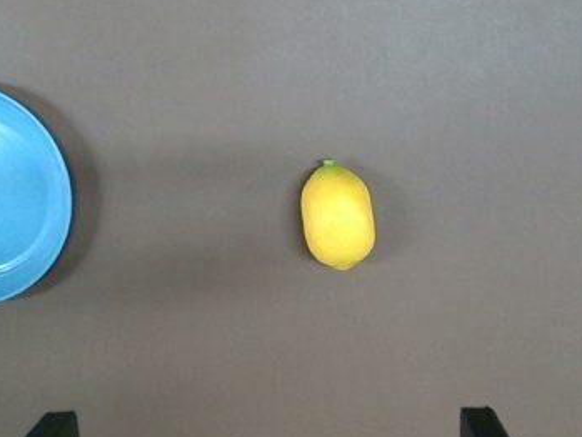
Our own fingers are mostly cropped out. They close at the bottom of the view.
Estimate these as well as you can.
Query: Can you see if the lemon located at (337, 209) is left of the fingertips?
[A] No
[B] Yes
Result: A
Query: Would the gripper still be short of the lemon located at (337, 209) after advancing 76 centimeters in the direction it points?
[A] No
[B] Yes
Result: A
